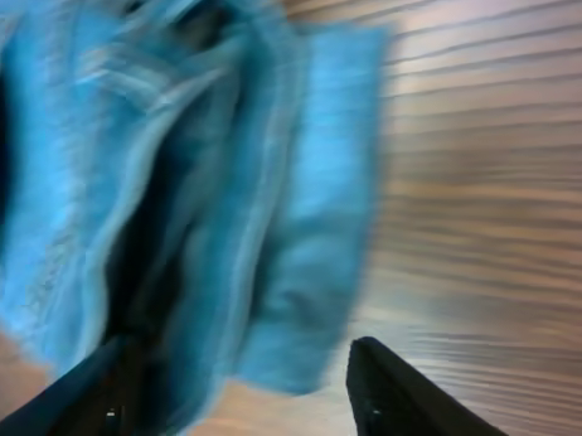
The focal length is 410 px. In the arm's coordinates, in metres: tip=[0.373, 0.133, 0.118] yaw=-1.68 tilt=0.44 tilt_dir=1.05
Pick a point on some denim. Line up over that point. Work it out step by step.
Denim: pixel (223, 202)
Spot straight below the gripper: (340, 220)
Error right in the picture ≈ -0.050 m
Error up in the picture ≈ 0.012 m
Picture right, in the arm's axes = (cos(yaw), sin(yaw)) = (cos(-1.68), sin(-1.68)) = (-0.109, -0.994)
Picture up, in the arm's axes = (-sin(yaw), cos(yaw)) = (0.994, -0.109)
Move = error right · picture right + error up · picture up = -0.050 · (-0.109, -0.994) + 0.012 · (0.994, -0.109) = (0.017, 0.048) m
Goal = tip + move = (0.373, 0.133) + (0.017, 0.048) = (0.390, 0.181) m
Distance to move = √(0.017² + 0.048²) = 0.051 m
Lined up to begin with (within 0.02 m)? 0.051 ≥ 0.02, so no
